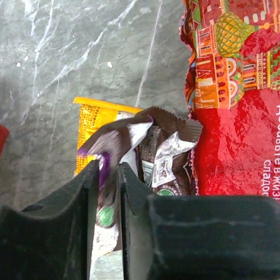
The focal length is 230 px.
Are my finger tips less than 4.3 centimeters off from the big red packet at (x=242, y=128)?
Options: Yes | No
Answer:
No
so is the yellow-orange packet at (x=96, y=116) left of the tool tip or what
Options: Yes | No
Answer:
Yes
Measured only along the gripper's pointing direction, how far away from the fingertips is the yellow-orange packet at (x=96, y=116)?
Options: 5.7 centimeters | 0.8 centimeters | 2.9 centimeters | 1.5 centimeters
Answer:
5.7 centimeters
